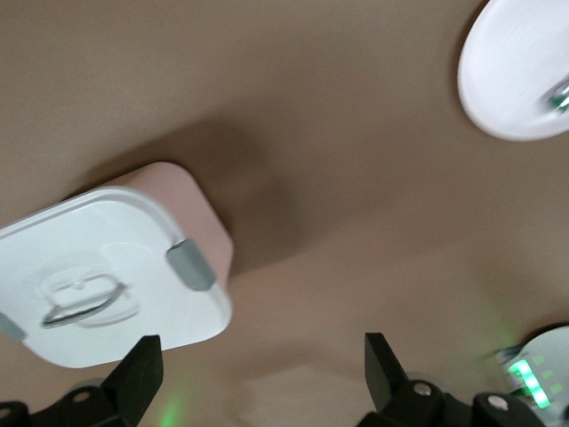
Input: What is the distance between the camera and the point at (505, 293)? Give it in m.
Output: 0.564 m from the camera.
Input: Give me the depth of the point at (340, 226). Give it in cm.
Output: 52.6 cm, roughly.
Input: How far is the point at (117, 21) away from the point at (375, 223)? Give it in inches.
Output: 16.8 in
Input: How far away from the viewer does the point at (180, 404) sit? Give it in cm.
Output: Roughly 83.7 cm.
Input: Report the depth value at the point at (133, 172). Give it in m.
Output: The point at (133, 172) sits about 0.481 m away.
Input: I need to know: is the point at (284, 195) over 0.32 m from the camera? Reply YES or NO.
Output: YES
